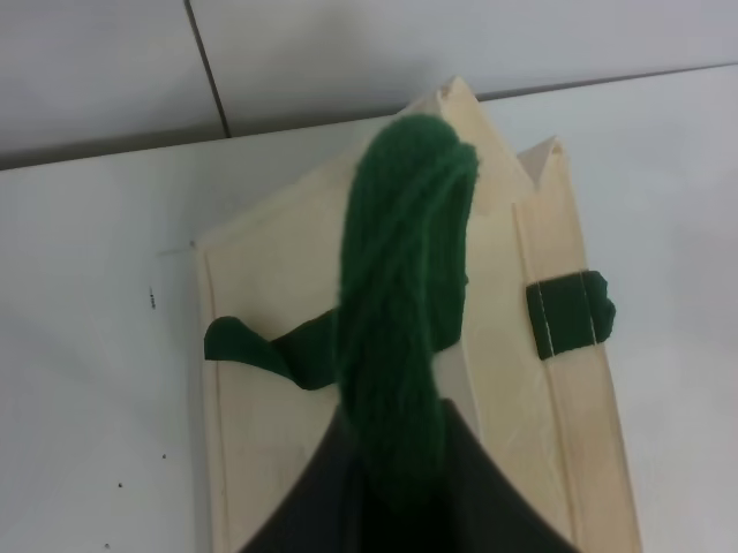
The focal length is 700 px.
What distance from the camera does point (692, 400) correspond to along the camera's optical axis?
494 millimetres

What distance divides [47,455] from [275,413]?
16.1 cm

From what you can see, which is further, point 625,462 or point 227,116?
point 227,116

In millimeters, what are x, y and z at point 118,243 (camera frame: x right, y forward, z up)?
(-183, 518, 21)

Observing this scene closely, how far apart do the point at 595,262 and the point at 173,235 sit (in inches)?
12.29

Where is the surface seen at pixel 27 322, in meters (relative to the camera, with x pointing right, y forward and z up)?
(-0.240, 0.500, -0.035)

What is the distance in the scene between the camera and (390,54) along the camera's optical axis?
53.8cm

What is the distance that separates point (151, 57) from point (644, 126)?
1.229 feet

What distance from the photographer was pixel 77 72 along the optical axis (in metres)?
0.516

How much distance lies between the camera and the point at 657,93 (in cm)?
55.7

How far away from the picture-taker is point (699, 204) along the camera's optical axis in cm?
53.3

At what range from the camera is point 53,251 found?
515 millimetres

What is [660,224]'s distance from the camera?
528mm

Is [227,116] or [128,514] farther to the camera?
[227,116]

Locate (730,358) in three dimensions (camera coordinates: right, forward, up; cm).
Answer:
(25.7, 50.2, -6.1)

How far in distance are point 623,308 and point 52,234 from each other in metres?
0.419

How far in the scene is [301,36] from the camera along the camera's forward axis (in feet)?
1.671

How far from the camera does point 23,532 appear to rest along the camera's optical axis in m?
0.458

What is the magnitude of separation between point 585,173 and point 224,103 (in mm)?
291

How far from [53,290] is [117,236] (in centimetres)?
5.8
